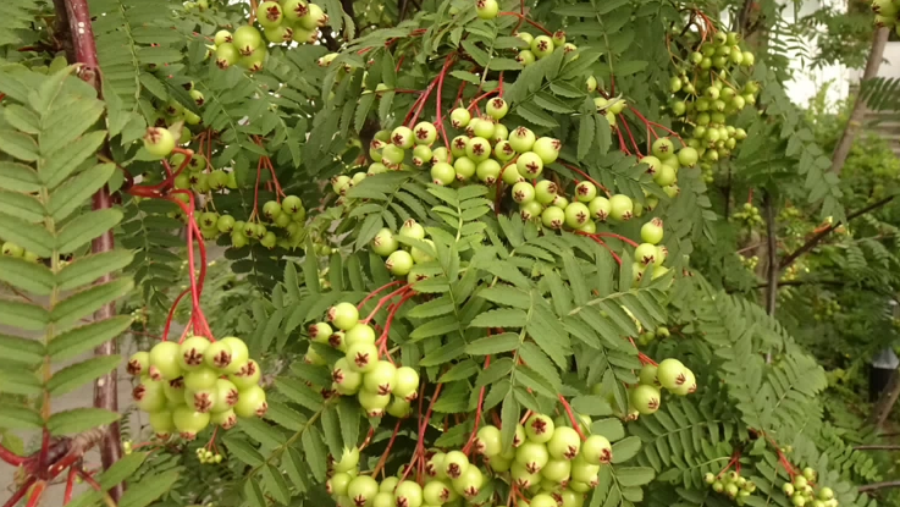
How far is the tree branch at column 99, row 199 from me, looking through this camera? Use cm. No need to be exact. Return JSON.
=> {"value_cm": 63}
How far is the tree trunk at column 859, row 103 from me, looking through this camera? Use cm. No need to be exact. Return JSON.
=> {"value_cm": 211}
How far is the surface at column 309, row 415 from me, looking through this camera? Use cm. No need to be exact. Return JSON.
=> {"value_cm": 66}
How far is the surface at column 708, row 446 from me, looking through this camera? Use cm. No need to be exact. Return JSON.
=> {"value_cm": 105}
How far is the surface at column 387, row 382 from me, looking through this camera? Use cm. No need to be exact. Return JSON.
=> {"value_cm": 61}
